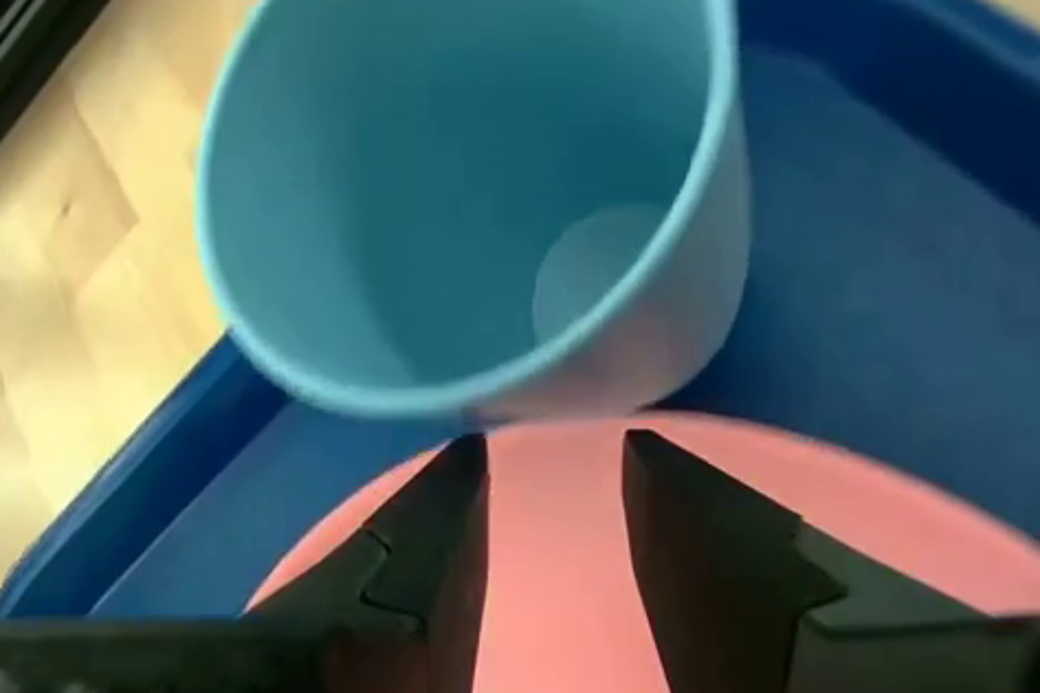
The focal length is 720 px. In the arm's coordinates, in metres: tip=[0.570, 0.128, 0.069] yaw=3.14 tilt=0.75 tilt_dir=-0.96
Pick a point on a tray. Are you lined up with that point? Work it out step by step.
Tray: at (968, 331)
Spot straight below the gripper: (565, 462)
Error right in the image ~ 0.061 m
Error up in the image ~ 0.027 m
Image right, in the arm's axes = (cos(yaw), sin(yaw)) = (cos(3.14), sin(3.14)) = (-1.000, 0.002)
Image up, in the arm's axes = (-sin(yaw), cos(yaw)) = (-0.002, -1.000)
Move = error right * image right + error up * image up = 0.061 * (-1.000, 0.002) + 0.027 * (-0.002, -1.000) = (-0.061, -0.027) m
New position = tip + move = (0.570, 0.128) + (-0.061, -0.027) = (0.509, 0.101) m
Distance to move = sqrt((-0.061)**2 + (-0.027)**2) = 0.067 m
Lined up (within 0.02 m)? 0.067 >= 0.02, so no
